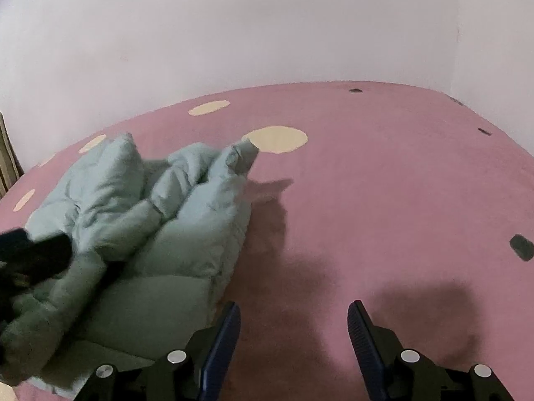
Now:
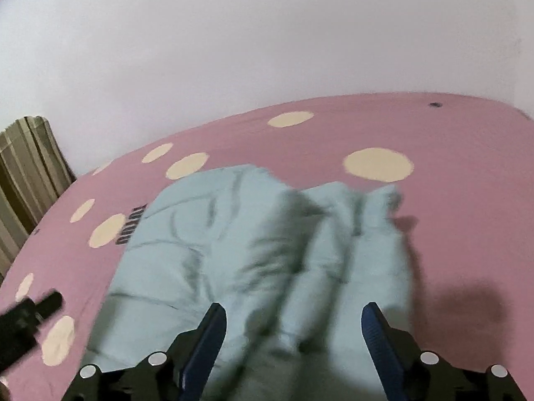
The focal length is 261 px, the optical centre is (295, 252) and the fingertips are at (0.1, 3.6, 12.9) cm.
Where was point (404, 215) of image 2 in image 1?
[281, 179]
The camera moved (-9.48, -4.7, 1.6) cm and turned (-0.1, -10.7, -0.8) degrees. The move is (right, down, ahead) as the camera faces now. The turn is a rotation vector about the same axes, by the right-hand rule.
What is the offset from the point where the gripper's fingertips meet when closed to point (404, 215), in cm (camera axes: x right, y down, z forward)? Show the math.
In image 1: (281, 179)
Lens distortion: too large to triangulate
Depth by eye ~ 30.3 cm
Right of the camera ~ 13.6 cm
Down from the camera ~ -4.6 cm
From the fingertips = (right, down, depth) - fingertips = (13.6, -4.6, 30.3) - (0.1, 3.6, 12.9) = (13.5, -8.2, 17.4) cm
Between the fingers? no
